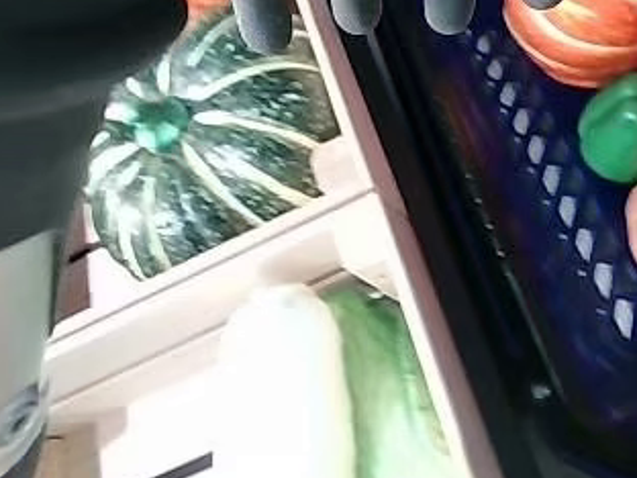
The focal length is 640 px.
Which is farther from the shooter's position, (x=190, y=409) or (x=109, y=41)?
(x=190, y=409)

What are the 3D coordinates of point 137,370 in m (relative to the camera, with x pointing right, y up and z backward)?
(-0.132, -0.096, -0.517)

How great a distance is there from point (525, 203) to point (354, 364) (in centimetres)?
16.1

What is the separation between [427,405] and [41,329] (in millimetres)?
361

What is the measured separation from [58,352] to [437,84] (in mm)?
309

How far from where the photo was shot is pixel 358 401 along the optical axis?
0.40 m

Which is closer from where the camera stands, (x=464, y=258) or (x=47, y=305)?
(x=47, y=305)

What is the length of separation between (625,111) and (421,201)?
0.17m

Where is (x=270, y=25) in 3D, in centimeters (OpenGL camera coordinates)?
(-1.2, 5.3, -16.0)

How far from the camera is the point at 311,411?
39.4cm

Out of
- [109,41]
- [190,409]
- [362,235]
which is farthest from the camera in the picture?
[190,409]

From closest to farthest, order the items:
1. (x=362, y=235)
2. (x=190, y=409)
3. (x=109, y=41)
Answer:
(x=109, y=41)
(x=362, y=235)
(x=190, y=409)

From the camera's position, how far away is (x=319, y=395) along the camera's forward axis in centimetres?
39.5

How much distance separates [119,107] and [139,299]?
0.16 metres

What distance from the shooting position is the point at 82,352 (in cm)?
46.6

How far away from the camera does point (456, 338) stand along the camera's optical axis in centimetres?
35.7

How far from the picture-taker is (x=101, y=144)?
0.51 m

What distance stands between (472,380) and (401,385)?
71 millimetres

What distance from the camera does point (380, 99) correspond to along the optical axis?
1.430ft

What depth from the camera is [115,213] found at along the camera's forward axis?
0.50 m

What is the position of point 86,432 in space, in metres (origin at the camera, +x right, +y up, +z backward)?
(-0.186, -0.155, -0.580)

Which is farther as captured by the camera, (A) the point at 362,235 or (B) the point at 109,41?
(A) the point at 362,235

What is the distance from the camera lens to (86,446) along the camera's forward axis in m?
0.58
